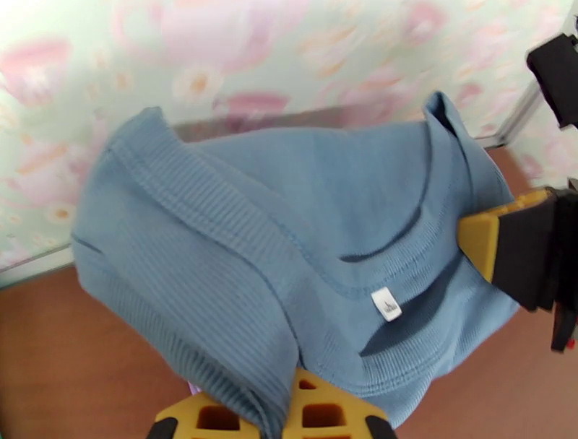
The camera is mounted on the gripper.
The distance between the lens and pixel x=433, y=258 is 146 mm.
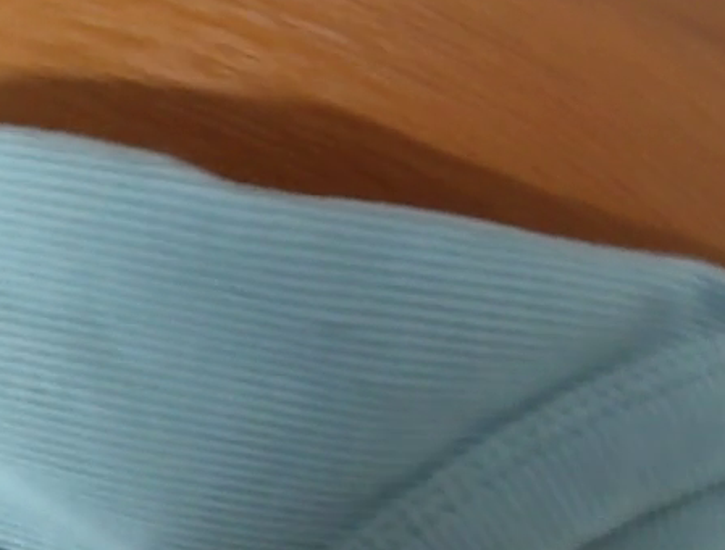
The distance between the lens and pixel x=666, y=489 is 82 mm.
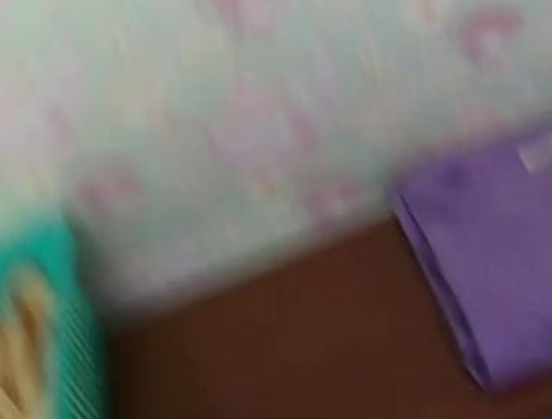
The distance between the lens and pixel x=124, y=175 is 473 mm.
